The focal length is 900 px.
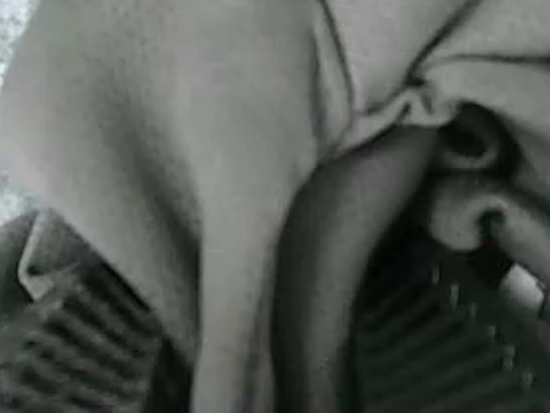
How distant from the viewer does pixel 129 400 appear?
3.73 inches

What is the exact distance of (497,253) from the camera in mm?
122

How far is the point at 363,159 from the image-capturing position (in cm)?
10.8

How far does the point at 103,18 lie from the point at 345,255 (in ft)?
0.132

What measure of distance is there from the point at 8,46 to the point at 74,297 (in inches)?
1.77

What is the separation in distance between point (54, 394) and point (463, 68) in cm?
5.8

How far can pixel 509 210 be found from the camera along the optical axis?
0.385 feet

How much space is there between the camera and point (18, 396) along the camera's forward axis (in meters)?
0.093

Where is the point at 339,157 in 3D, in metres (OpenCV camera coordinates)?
(0.008, -0.006, 0.107)

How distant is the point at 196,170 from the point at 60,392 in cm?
2.7

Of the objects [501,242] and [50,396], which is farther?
[501,242]

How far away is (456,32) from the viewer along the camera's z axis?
0.348 ft

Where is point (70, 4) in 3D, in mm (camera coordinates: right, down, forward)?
(-25, -24, 106)

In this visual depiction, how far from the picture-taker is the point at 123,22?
0.104 metres

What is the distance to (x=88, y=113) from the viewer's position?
0.340 ft

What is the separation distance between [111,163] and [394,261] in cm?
3.8

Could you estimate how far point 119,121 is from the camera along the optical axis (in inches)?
4.10

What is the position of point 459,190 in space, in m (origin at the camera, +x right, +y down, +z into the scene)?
(0.024, -0.002, 0.118)
